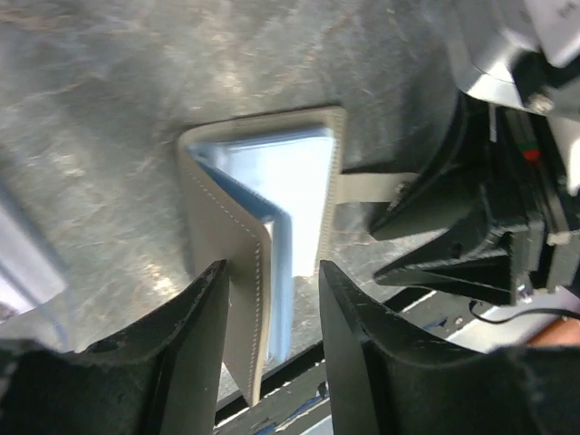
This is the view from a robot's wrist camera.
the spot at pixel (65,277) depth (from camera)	183 millimetres
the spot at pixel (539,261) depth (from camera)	195 millimetres
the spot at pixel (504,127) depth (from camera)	171 millimetres
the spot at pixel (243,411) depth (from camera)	345 millimetres
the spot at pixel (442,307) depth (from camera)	402 millimetres
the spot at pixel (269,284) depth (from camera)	133 millimetres
